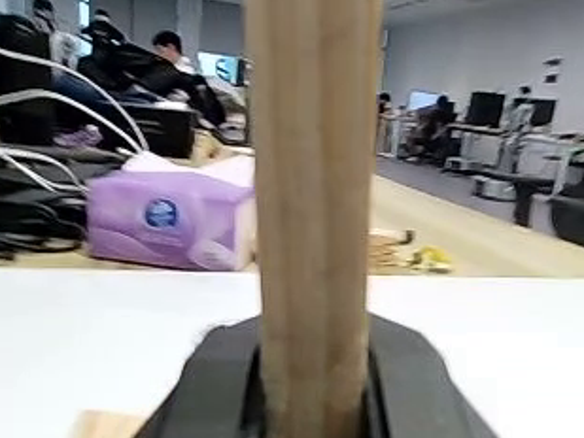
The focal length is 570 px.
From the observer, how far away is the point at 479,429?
0.064 metres

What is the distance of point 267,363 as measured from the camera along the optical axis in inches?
2.66

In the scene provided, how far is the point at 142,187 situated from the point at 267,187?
42.0 cm

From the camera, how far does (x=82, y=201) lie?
55.2 centimetres

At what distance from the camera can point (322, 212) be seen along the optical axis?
6.3 cm

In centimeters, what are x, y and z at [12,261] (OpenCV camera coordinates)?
(-21.5, 3.4, 45.2)

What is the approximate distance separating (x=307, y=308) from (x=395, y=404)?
17 mm

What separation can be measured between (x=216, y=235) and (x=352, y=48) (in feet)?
1.347

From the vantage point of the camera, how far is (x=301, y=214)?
0.208ft

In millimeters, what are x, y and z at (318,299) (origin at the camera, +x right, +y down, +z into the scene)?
(3, 9, 65)

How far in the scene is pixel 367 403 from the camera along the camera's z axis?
70mm

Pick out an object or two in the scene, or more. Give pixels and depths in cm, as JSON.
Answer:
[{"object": "thin wooden crossbar", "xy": [310, 184], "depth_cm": 6.3}]

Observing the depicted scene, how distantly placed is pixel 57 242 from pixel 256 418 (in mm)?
472

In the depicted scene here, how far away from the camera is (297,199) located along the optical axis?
2.49 inches

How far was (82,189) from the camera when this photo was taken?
1.886 ft
